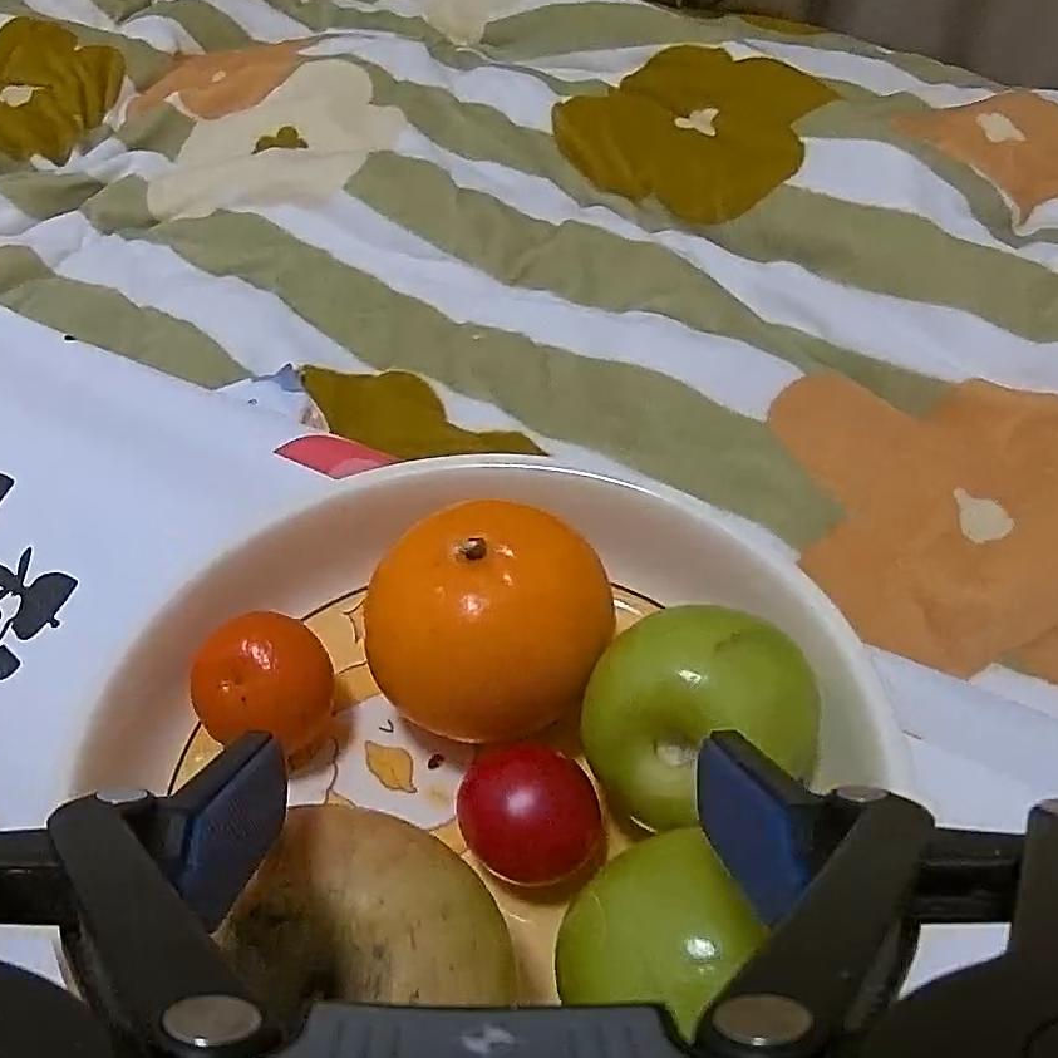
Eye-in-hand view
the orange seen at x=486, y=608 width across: 0.058 m
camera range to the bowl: 0.252 m
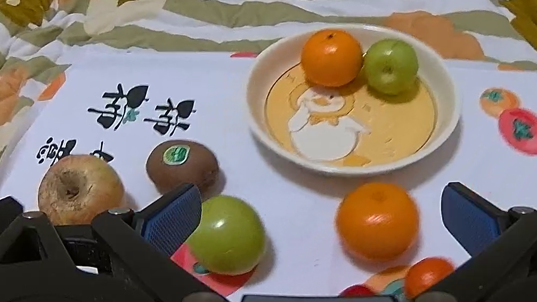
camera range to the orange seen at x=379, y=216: 0.251 m
